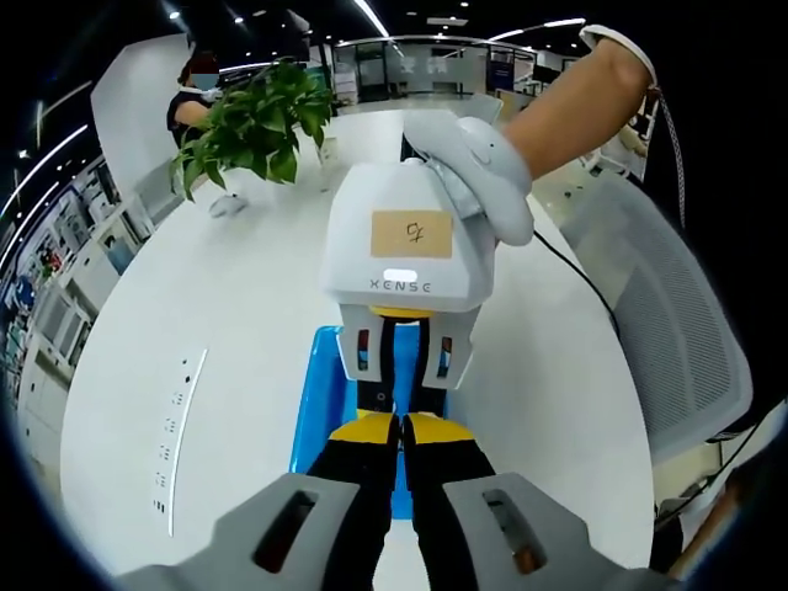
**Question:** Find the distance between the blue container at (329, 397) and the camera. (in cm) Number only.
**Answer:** 24

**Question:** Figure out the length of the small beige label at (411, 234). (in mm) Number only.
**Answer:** 25

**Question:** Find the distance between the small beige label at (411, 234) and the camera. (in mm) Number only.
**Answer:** 79

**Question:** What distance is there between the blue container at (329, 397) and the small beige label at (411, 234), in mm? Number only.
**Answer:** 214

